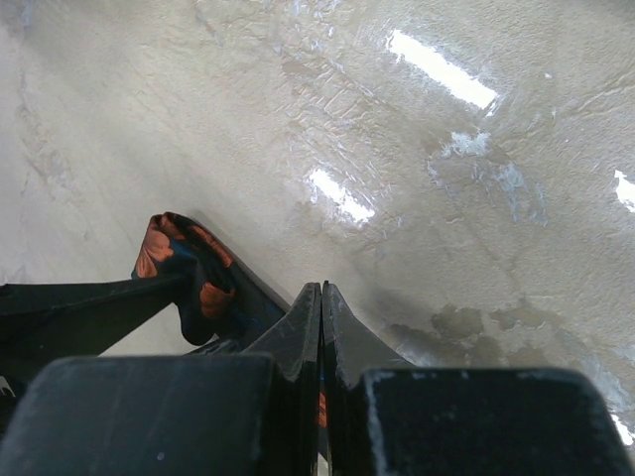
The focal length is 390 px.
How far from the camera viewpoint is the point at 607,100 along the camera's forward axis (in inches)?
4.82

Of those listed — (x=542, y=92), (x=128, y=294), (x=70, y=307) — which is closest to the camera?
(x=542, y=92)

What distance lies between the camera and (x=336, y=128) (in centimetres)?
17.0

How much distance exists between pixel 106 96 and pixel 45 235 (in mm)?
137

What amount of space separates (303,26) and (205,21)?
2.36 inches

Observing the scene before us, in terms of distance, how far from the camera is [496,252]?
145 millimetres

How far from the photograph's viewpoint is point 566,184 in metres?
0.131

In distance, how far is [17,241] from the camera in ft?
1.090

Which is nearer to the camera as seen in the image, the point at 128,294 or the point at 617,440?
the point at 617,440

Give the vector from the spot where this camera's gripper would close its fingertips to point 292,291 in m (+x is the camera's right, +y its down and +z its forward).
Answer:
(-0.015, 0.005, 0.045)

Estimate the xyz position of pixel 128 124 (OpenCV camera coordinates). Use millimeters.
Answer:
(-121, -74, 238)

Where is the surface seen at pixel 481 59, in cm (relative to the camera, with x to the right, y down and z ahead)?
(5.6, -6.6, 13.8)

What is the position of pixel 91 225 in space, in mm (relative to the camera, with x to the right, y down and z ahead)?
(-165, -13, 273)

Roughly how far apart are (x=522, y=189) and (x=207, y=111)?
0.157 m

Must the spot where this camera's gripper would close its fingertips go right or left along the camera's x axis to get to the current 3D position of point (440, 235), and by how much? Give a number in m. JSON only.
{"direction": "right", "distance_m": 0.047}

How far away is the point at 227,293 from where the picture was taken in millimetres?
194

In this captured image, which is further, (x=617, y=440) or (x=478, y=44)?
(x=478, y=44)

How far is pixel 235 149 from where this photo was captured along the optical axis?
0.654 feet

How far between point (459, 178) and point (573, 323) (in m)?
0.065

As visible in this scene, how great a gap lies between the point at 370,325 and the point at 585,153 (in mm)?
105

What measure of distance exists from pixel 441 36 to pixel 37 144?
0.302 metres

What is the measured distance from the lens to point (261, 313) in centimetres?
19.8

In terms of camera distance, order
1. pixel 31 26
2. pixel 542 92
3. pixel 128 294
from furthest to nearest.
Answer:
pixel 31 26
pixel 128 294
pixel 542 92

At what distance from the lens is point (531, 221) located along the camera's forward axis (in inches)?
5.43

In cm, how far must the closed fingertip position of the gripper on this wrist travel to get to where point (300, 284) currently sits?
4.4

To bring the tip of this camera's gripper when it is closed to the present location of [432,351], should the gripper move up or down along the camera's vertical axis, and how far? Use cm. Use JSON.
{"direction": "down", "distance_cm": 2.7}

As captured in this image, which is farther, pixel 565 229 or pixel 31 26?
pixel 31 26
